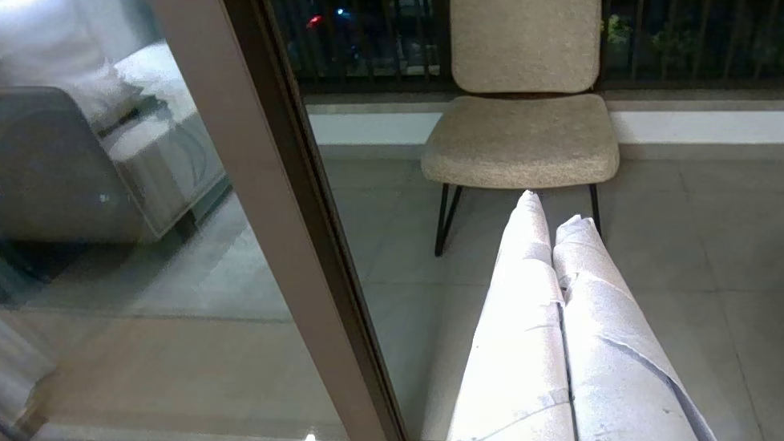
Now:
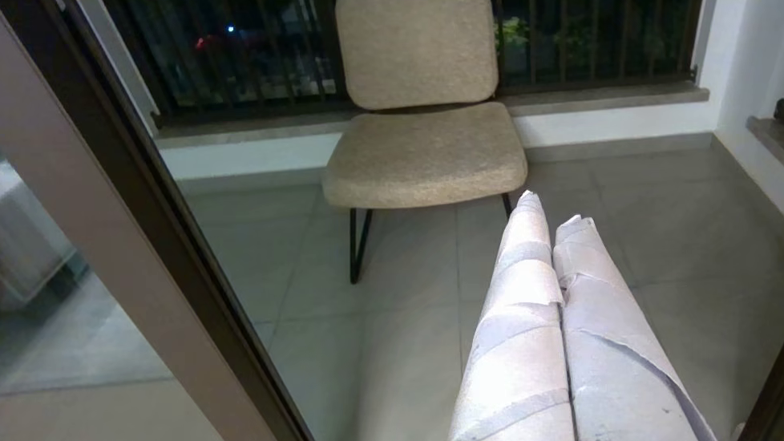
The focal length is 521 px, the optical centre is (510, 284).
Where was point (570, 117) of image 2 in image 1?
[666, 116]
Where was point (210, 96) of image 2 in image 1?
[325, 70]
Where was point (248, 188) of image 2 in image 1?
[349, 157]
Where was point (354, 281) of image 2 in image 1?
[438, 254]
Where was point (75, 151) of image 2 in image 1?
[246, 94]
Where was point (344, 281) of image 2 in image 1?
[428, 253]
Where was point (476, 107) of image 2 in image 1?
[574, 98]
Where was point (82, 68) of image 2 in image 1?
[260, 24]
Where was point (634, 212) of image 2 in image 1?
[722, 218]
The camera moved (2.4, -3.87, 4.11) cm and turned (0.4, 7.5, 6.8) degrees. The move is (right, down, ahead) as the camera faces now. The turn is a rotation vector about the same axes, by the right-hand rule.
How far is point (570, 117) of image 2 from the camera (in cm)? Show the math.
Same point in image 1: (666, 116)
Lens distortion: small
Corrected for the turn = (666, 116) rotated by (-0.4, -7.5, -6.8) degrees = (574, 112)
Shift in y = 112 − 117 = -5 px, too small to triangulate
Depth ≈ 219.5 cm
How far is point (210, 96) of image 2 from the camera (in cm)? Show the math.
Same point in image 1: (325, 70)
Lens distortion: small
Corrected for the turn = (325, 70) rotated by (-0.4, -7.5, -6.8) degrees = (219, 90)
Shift in x = 219 − 210 = 9 px, too small to triangulate
Depth ≈ 207.5 cm
